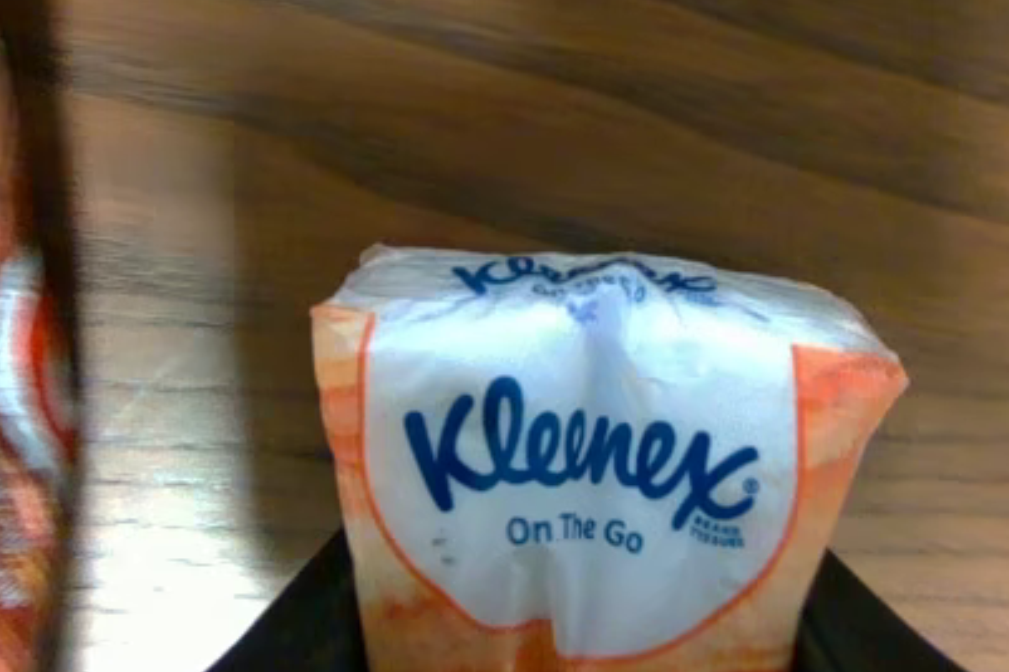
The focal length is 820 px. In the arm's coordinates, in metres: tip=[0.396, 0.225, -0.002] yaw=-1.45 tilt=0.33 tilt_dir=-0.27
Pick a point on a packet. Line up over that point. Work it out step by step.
Packet: at (602, 414)
Going straight down, the gripper lands at: (546, 563)
Offset right in the image ≈ 0.001 m
Offset up in the image ≈ 0.026 m
Image right, in the arm's axes = (cos(yaw), sin(yaw)) = (cos(-1.45), sin(-1.45)) = (0.121, -0.993)
Image up, in the arm's axes = (-sin(yaw), cos(yaw)) = (0.993, 0.121)
Move = offset right · image right + offset up · image up = 0.001 · (0.121, -0.993) + 0.026 · (0.993, 0.121) = (0.026, 0.002) m
Goal = tip + move = (0.396, 0.225) + (0.026, 0.002) = (0.422, 0.227) m
Distance to move = √(0.026² + 0.002²) = 0.026 m
Lined up already (within 0.02 m)? 0.026 ≥ 0.02, so no
